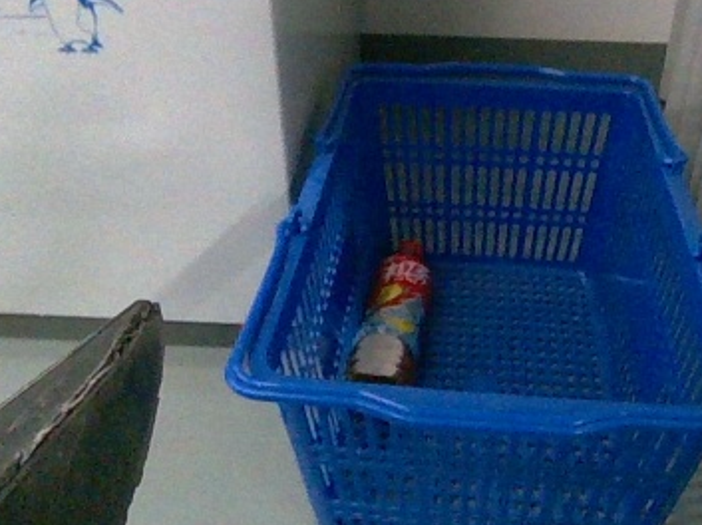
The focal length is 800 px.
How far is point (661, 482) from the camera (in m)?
0.543
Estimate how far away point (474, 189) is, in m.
0.911
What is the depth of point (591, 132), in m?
0.874
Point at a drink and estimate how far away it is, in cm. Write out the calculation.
Location: (394, 313)
Edge pixels: (370, 305), (421, 322)
Span in pixels = sqrt((421 - 370)^2 + (322 - 305)^2) = 54 px
Actual span: about 5.5 cm
Distance = focal length * actual span / span in pixels = 800 * 5.5 / 54 = 81.5 cm
